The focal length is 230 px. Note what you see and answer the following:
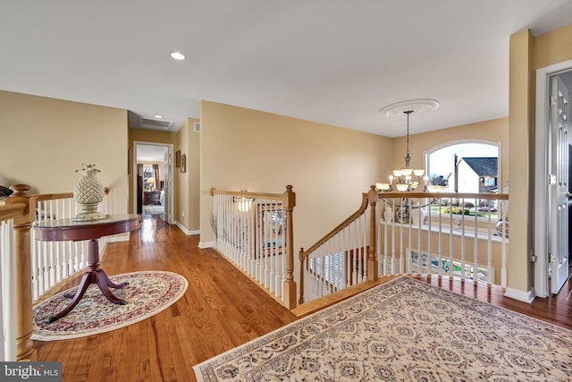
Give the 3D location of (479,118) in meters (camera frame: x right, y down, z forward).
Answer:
(4.24, -1.59, 5.08)

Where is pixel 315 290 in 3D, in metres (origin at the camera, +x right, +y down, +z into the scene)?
(0.52, 1.78, 4.16)

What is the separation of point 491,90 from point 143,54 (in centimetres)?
486

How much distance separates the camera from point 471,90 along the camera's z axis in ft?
11.8

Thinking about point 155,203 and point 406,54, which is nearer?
point 406,54

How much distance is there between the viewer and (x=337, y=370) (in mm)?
1359

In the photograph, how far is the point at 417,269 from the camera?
2.78 metres

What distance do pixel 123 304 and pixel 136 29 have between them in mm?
2530

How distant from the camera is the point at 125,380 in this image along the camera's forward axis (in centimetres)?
129

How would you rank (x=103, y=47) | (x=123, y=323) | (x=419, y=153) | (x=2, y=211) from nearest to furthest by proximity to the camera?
(x=2, y=211) → (x=123, y=323) → (x=103, y=47) → (x=419, y=153)

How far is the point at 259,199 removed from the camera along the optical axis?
9.14 ft

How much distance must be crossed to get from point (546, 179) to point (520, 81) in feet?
3.11

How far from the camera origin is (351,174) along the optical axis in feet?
20.4

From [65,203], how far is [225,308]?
11.2 feet

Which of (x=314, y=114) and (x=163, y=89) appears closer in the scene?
(x=163, y=89)

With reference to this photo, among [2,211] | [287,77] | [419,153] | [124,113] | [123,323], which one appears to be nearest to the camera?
[2,211]

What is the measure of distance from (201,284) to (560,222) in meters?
3.86

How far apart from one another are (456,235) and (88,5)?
21.9ft

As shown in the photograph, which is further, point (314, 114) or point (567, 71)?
point (314, 114)

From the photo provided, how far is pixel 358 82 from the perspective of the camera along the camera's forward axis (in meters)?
3.34

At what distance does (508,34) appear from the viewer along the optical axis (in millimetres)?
2262

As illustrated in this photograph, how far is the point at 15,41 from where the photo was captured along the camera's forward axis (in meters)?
2.29

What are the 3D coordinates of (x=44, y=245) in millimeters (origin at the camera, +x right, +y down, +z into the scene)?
(-2798, 631, 2684)
